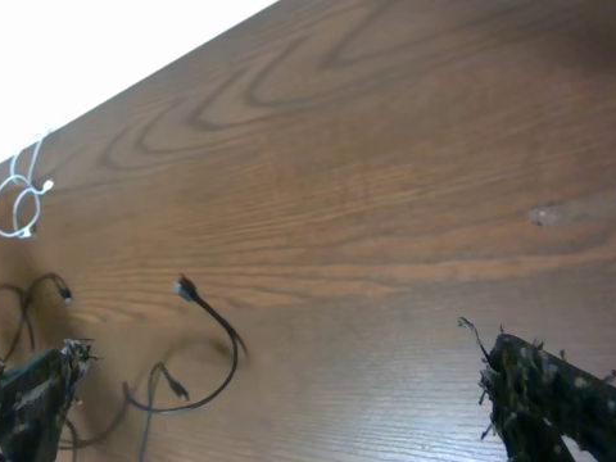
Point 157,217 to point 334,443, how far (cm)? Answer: 34.9
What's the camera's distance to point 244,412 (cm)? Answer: 44.1
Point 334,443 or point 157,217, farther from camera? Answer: point 157,217
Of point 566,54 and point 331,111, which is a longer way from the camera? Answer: point 331,111
